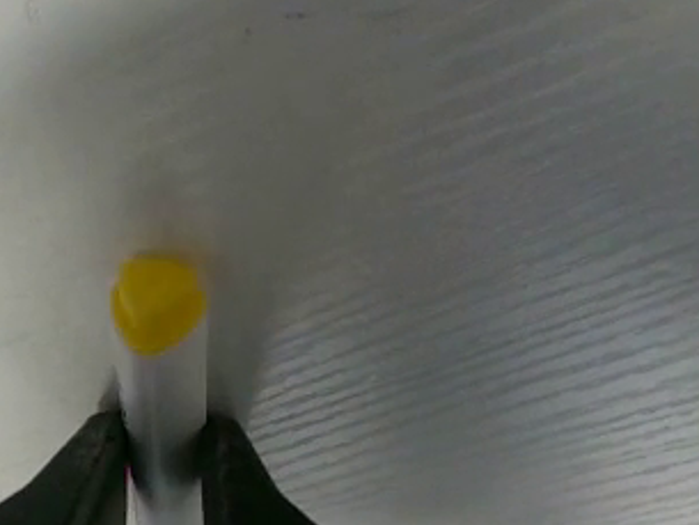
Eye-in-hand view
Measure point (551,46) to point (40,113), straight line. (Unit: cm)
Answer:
My estimate is 5.5 centimeters.
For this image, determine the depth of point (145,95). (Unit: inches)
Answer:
Somewhere near 3.9 inches.
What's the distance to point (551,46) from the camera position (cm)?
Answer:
Approximately 9.6 centimeters.
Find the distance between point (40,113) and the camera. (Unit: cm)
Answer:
Maybe 9.9 centimeters.
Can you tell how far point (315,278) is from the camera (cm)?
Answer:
11.8 centimeters or so.
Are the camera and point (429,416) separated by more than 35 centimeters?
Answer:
no
